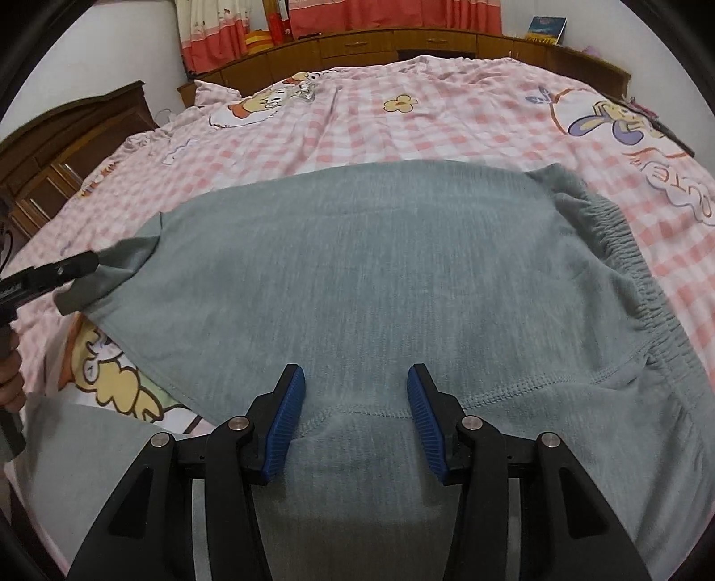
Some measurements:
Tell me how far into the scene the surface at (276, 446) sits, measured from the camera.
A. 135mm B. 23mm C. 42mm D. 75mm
D

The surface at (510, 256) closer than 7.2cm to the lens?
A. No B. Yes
A

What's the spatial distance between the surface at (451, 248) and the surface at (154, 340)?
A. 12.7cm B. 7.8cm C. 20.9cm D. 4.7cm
C

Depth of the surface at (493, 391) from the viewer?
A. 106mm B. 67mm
A

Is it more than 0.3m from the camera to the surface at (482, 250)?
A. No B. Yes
A

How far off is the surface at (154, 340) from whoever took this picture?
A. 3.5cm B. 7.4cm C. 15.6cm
C

